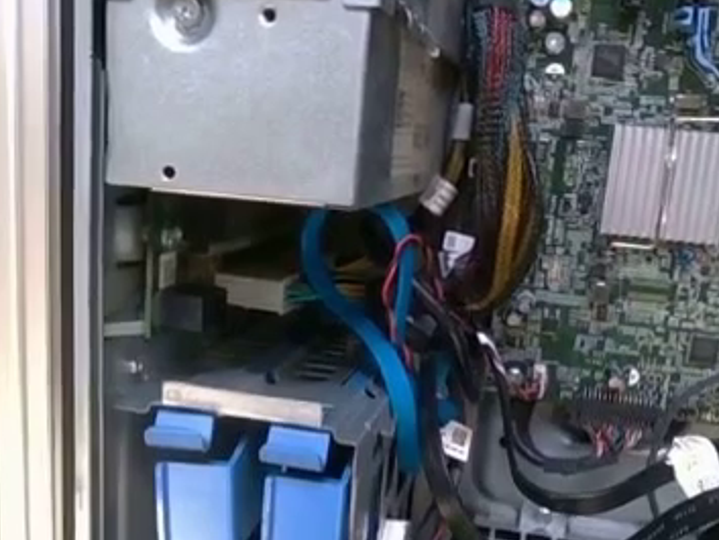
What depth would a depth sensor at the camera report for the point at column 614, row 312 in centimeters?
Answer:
31.3
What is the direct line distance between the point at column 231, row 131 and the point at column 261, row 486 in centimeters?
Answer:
10.1
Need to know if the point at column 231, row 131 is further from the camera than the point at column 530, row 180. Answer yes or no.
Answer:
no
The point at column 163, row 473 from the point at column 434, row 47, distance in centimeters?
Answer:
14.5
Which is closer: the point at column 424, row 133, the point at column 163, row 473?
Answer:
point at column 163, row 473
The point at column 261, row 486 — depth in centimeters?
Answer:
22.7
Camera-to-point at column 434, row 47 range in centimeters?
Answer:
24.4
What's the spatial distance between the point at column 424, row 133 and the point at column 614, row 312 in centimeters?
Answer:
11.4
